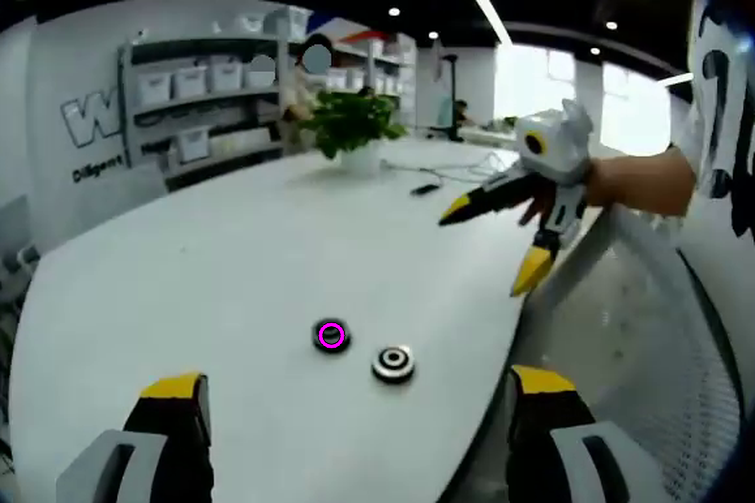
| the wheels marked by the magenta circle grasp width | 4 cm. |
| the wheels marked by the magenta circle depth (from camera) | 29 cm. |
